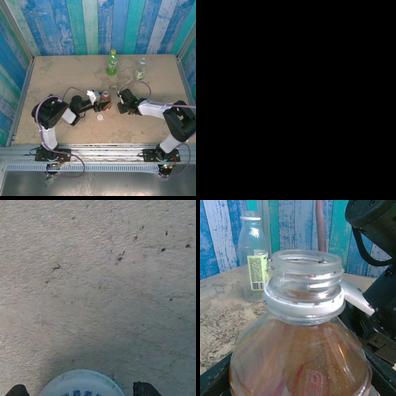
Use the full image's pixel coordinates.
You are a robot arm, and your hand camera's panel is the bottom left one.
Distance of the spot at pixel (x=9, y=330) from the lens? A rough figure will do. Estimated at 4 inches.
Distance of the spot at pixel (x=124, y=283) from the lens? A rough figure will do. Estimated at 4 inches.
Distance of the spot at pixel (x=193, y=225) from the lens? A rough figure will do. Estimated at 4 inches.
